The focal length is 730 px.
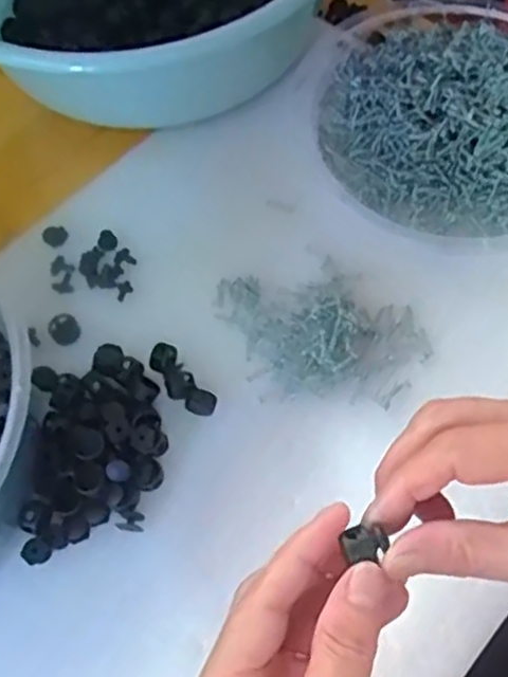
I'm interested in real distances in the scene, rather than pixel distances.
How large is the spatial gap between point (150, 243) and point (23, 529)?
0.203 m

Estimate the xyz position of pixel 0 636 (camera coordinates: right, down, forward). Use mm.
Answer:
(-131, 155, 383)

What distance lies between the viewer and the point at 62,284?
1.621 ft

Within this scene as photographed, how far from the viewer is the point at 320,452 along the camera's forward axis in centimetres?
42.1

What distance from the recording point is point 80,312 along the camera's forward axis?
1.583ft

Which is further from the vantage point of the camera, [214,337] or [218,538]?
[214,337]

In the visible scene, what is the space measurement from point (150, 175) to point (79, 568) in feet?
0.929

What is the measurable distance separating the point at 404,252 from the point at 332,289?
5.4cm

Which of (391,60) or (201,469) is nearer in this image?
(201,469)

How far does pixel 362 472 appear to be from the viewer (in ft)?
1.353

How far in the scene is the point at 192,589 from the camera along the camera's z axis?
390 millimetres

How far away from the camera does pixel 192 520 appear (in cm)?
40.8

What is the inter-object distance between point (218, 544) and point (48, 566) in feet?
0.300

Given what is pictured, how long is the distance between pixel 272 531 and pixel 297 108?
31.3cm

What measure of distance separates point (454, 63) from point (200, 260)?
0.745 feet

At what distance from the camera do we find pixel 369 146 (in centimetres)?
51.0

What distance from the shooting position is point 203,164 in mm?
544

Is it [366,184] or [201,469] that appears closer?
[201,469]

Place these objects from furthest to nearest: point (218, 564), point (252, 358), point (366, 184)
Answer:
point (366, 184) > point (252, 358) > point (218, 564)

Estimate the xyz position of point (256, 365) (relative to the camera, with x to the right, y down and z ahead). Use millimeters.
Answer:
(2, 17, 449)

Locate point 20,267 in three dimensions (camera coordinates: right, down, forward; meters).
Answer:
(-0.152, -0.046, 0.502)

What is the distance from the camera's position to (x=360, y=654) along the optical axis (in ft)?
0.791

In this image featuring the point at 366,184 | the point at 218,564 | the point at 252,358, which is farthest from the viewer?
the point at 366,184
